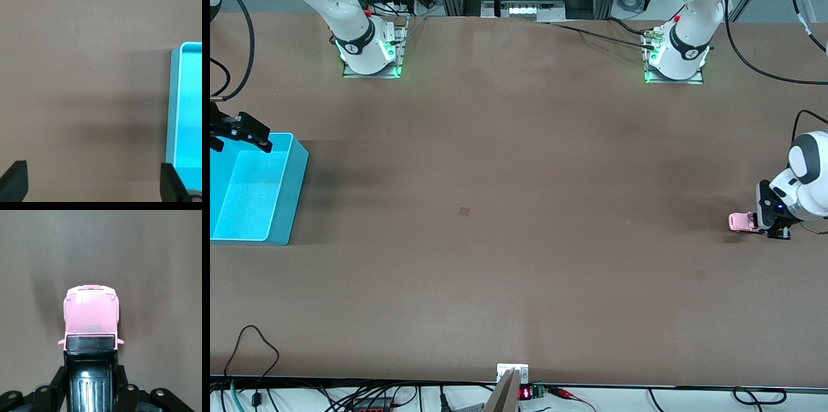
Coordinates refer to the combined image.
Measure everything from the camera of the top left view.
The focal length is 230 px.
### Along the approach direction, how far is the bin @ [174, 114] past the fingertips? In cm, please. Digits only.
32.2

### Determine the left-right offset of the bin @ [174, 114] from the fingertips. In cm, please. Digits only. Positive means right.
15.0

